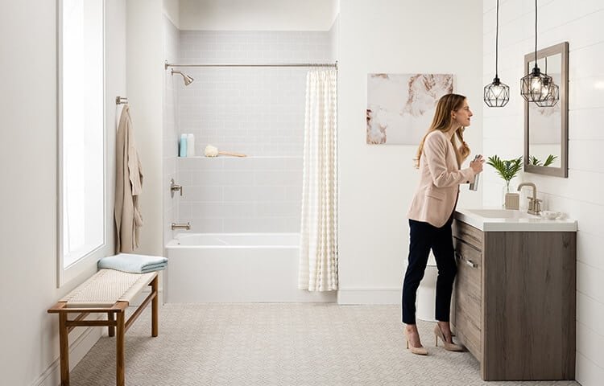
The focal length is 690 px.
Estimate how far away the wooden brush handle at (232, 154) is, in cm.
646.9
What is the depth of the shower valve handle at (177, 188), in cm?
593.4
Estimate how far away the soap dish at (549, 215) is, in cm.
381.3
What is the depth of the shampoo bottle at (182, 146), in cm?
624.2
